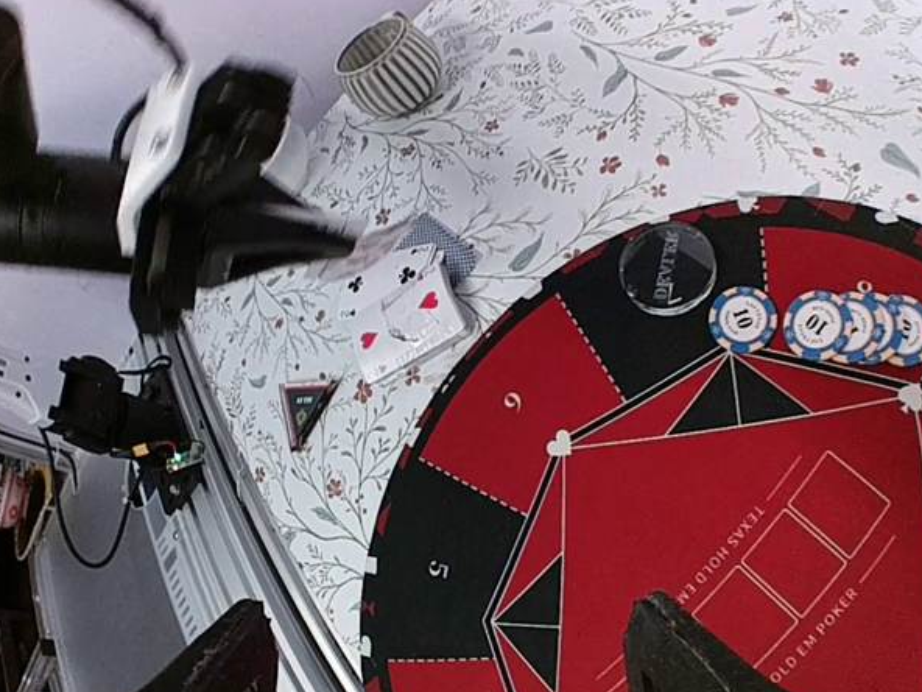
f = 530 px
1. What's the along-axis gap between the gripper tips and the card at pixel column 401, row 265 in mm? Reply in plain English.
The along-axis distance from the fingertips to the card at pixel column 401, row 265 works out to 350 mm.
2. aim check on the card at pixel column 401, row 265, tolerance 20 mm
Nope
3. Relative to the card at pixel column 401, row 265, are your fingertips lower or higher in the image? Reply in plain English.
In the image, the fingertips appear lower than the card at pixel column 401, row 265.
